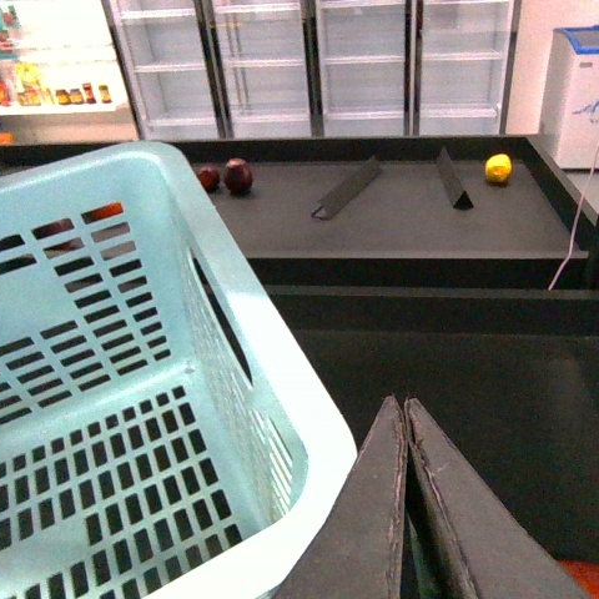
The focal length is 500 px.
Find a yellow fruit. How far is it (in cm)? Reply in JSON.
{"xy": [498, 167], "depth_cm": 130.1}
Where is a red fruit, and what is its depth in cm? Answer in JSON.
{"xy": [597, 582], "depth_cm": 43.7}
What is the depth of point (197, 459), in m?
0.376
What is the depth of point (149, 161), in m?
0.321
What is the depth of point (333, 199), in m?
1.225
